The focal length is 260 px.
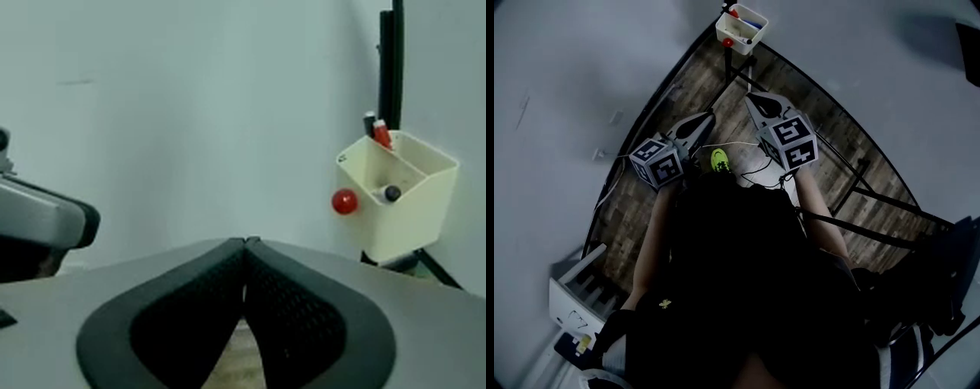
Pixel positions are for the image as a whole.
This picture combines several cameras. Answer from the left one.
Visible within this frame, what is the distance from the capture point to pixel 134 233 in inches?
32.10

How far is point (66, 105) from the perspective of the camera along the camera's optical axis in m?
0.594

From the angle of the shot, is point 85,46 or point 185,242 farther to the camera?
point 185,242

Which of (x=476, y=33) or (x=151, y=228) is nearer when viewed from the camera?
(x=476, y=33)

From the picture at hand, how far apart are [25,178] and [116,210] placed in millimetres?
300

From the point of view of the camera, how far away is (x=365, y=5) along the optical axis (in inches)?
22.44

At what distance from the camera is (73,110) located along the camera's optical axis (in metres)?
0.604

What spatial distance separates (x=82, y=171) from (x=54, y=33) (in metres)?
0.380

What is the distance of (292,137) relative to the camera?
2.416 feet

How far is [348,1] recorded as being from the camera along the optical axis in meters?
0.557

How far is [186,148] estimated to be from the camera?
70.3 cm

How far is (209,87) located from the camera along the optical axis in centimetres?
62.9

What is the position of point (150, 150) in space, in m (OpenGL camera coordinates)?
(-0.253, 0.111, -0.690)

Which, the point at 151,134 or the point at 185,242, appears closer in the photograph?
the point at 151,134

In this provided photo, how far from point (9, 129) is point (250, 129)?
2.296 ft

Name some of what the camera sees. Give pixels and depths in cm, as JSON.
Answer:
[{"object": "whiteboard marker", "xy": [384, 134], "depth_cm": 28.8}, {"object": "small white holder box", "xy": [410, 207], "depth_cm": 23.8}, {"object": "round red magnet", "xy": [346, 203], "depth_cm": 28.3}]

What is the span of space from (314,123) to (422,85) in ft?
1.579

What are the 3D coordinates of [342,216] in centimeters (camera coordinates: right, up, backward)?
(11.9, -3.0, -31.4)
